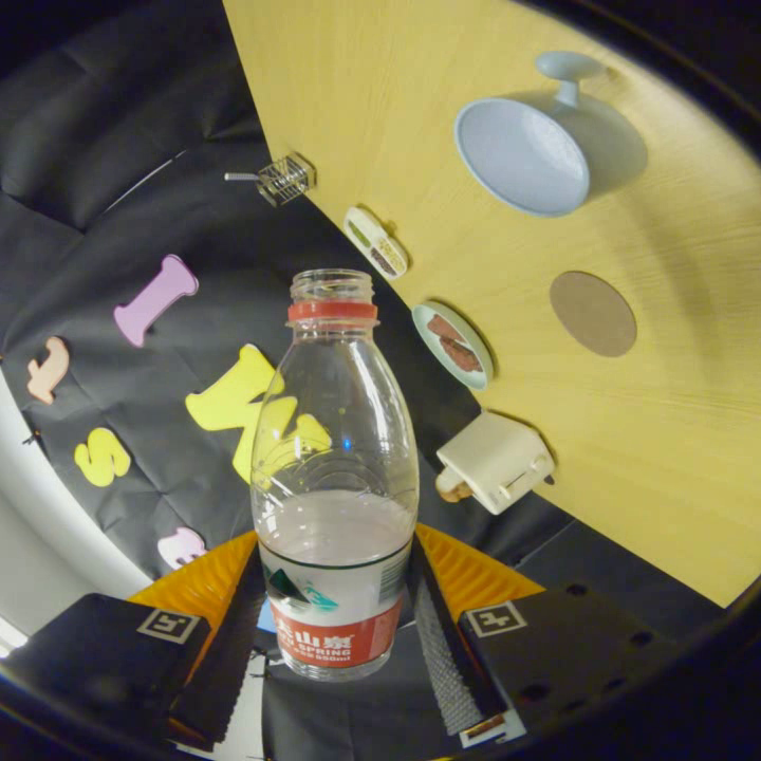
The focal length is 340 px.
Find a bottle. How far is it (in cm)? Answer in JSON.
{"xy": [333, 450], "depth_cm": 10.2}
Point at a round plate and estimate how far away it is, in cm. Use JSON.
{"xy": [474, 378], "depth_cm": 59.7}
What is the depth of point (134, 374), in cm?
83.9
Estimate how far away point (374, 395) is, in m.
0.108
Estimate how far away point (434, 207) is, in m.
0.335
